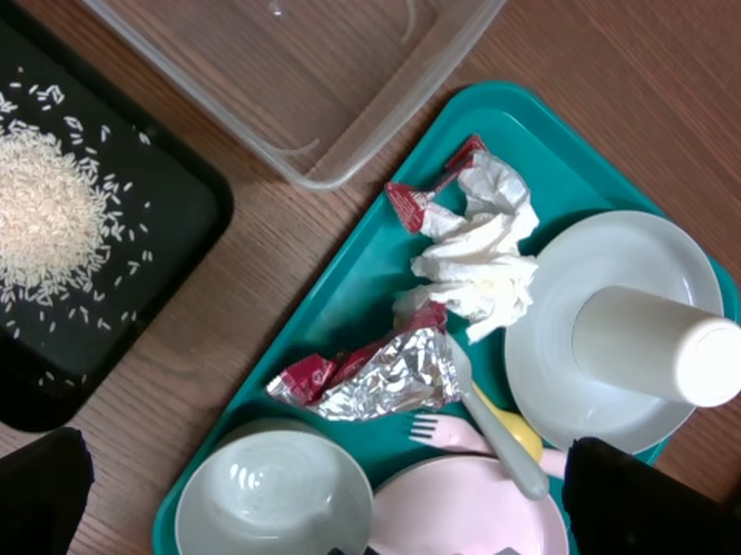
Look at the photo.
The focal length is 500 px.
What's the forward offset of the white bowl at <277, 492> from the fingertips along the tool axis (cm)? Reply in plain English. The approach-axis offset between the TCP and the white bowl at <277, 492> is 17.7 centimetres.
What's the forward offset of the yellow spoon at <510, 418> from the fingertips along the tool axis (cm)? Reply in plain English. The approach-axis offset between the TCP and the yellow spoon at <510, 418> is 20.9 centimetres.
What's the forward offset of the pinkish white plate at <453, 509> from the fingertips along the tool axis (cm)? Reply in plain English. The approach-axis offset between the TCP and the pinkish white plate at <453, 509> is 19.0 centimetres.
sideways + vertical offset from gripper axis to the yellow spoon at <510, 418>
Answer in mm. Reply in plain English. To line the gripper up with the yellow spoon at <510, 418> in its own frame, it should move 131 millimetres right and 177 millimetres down.
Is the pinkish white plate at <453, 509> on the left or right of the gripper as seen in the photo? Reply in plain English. The pinkish white plate at <453, 509> is positioned to the gripper's right.
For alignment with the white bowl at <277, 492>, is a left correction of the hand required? Yes
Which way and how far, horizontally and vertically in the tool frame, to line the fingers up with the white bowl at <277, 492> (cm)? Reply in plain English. The in-plane displacement from the gripper axis to the white bowl at <277, 492> amounts to 3.6 centimetres left and 21.6 centimetres down.
